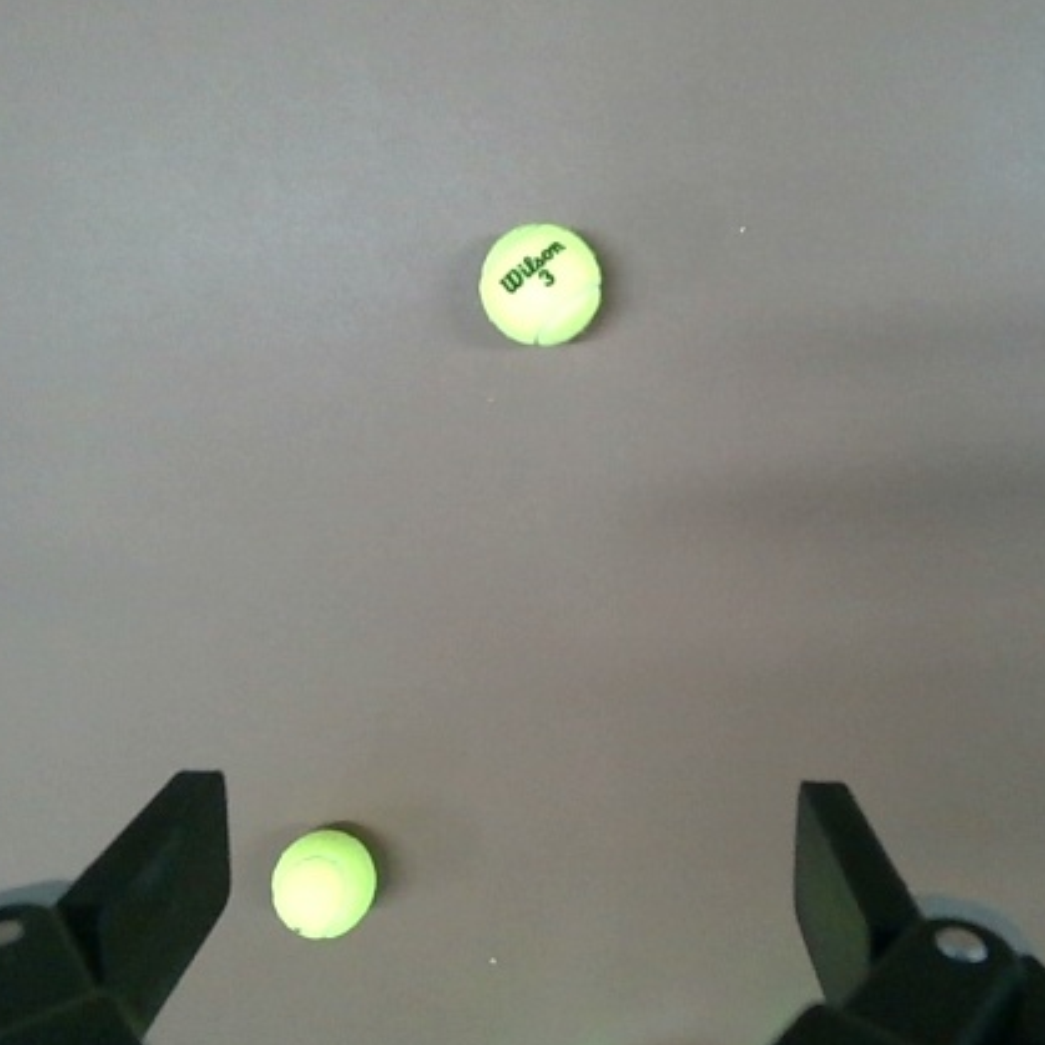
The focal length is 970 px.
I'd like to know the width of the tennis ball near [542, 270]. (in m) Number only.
0.066
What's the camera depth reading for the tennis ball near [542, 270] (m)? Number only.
0.524
